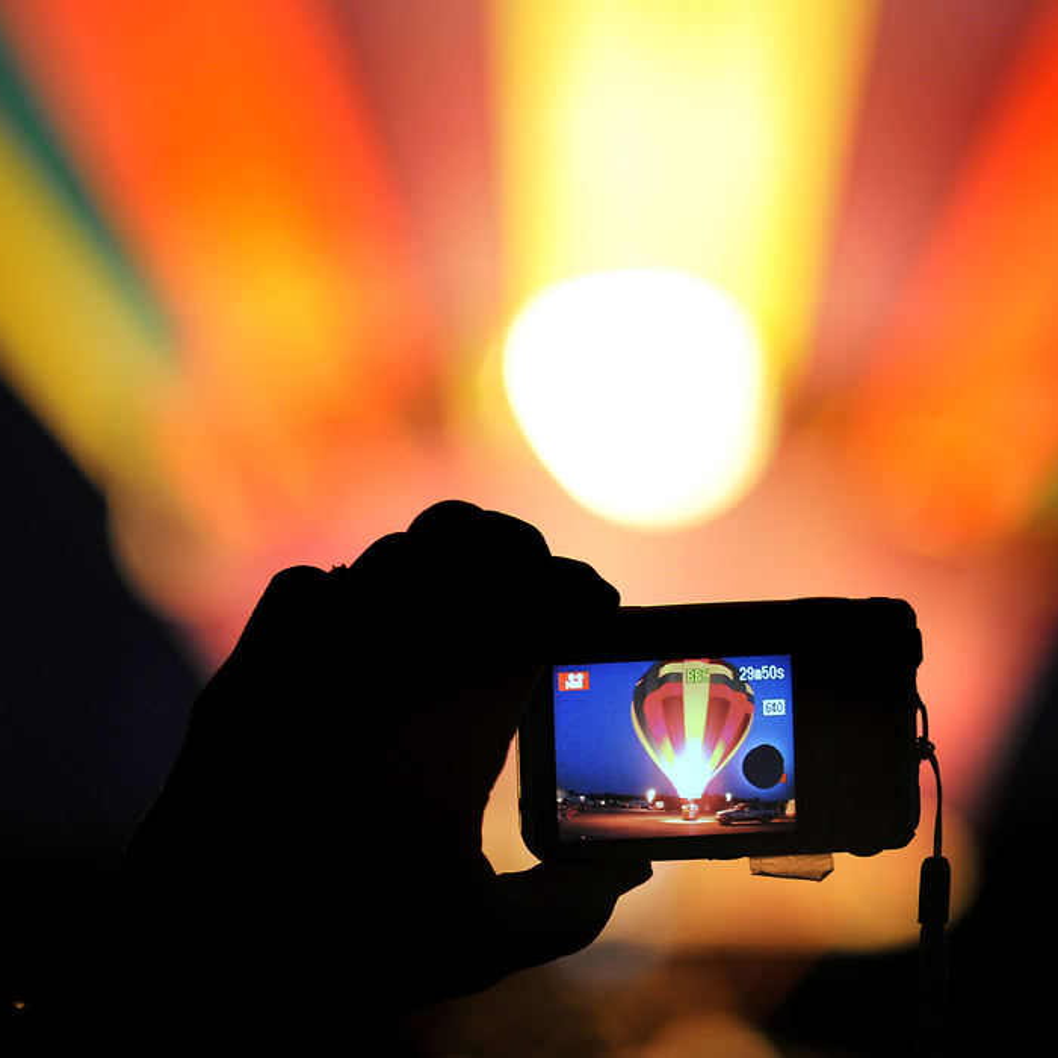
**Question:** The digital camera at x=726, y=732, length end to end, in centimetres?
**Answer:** 9.5 cm

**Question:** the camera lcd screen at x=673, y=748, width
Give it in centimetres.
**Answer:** 5.6 cm

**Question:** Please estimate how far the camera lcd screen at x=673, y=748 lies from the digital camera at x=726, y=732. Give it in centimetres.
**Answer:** 1.3 cm

